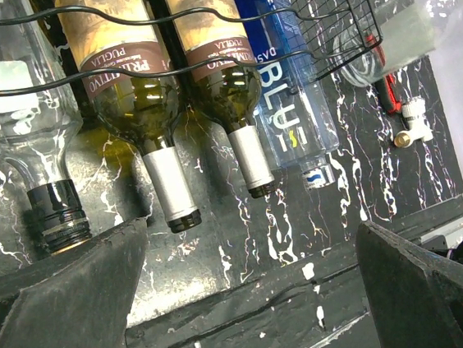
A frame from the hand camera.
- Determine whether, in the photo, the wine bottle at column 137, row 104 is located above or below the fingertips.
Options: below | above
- above
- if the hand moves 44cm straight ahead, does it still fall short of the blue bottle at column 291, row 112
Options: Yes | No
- No
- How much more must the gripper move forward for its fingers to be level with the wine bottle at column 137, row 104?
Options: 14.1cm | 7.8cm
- 14.1cm
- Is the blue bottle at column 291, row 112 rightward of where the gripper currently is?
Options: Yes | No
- Yes
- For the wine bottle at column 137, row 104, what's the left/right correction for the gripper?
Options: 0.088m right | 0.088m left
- 0.088m left
